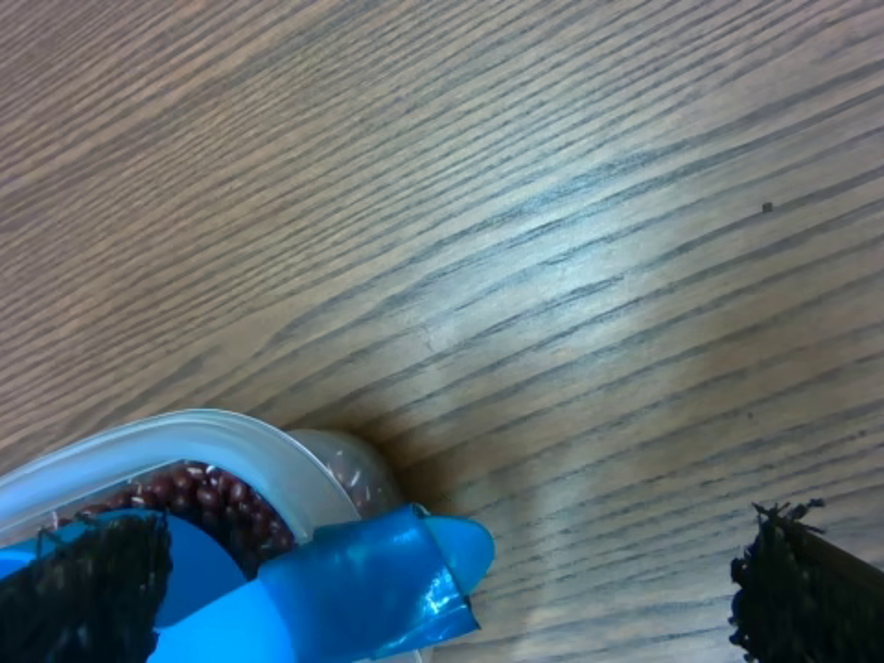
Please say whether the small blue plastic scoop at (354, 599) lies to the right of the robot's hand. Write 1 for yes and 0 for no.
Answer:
0
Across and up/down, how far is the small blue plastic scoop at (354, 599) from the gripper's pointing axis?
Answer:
21 millimetres left and 23 millimetres down
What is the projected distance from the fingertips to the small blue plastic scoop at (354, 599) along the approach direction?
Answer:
approximately 10 millimetres
